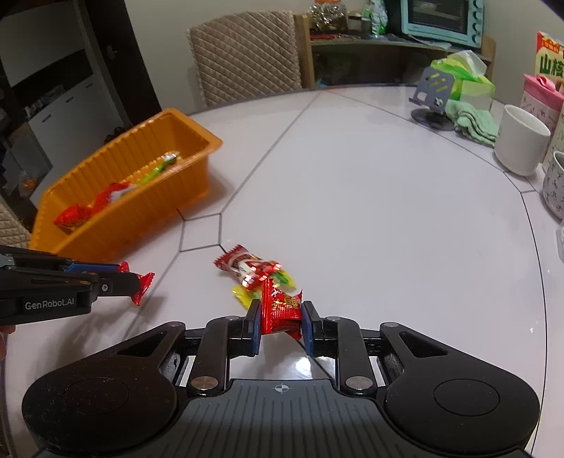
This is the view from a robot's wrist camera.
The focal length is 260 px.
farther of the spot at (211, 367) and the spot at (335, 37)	The spot at (335, 37).
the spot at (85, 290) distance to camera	11.9 cm.
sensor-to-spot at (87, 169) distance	33.3 cm.
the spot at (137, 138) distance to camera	36.0 cm.
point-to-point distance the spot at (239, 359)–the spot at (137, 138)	37.4 cm.
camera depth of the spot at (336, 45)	101.7 cm.
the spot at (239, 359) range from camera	18.7 cm.
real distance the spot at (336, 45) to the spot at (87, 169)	124.6 cm.
